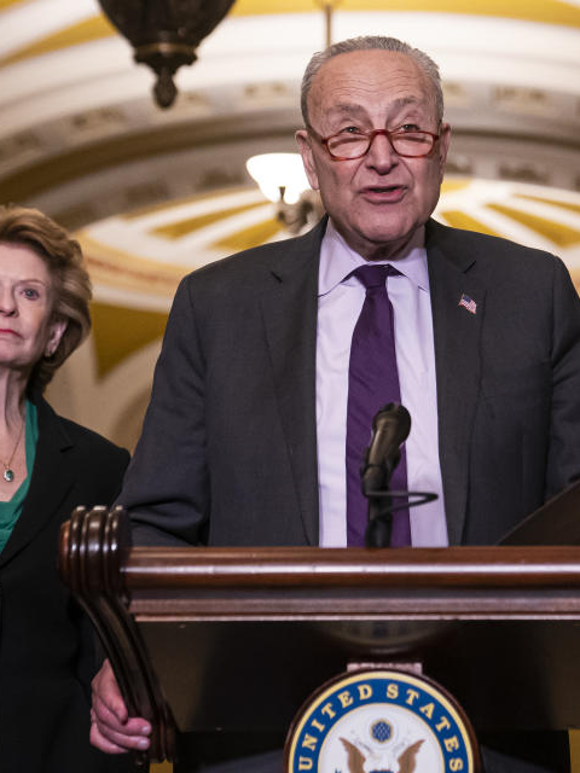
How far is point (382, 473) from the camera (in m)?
1.444
